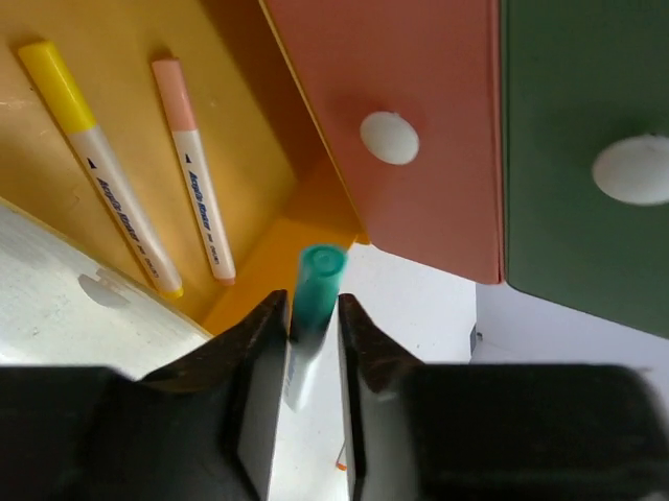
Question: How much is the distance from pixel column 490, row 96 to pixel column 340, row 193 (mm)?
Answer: ~153 mm

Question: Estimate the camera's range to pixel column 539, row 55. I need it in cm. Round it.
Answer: ~10 cm

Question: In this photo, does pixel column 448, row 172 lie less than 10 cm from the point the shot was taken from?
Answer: no

